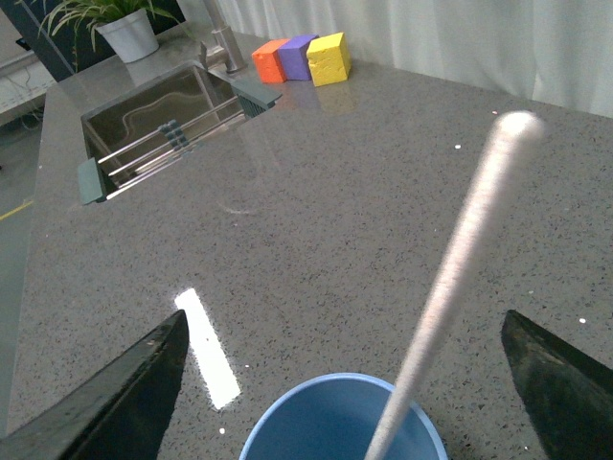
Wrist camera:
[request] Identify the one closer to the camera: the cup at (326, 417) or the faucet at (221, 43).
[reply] The cup
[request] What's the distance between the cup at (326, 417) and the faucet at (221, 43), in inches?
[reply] 32.3 in
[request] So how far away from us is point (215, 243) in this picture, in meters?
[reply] 0.434 m
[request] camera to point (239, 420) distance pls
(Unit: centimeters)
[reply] 27.5 cm
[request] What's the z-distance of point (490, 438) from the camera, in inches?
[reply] 8.7 in
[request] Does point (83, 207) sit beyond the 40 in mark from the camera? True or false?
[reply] False
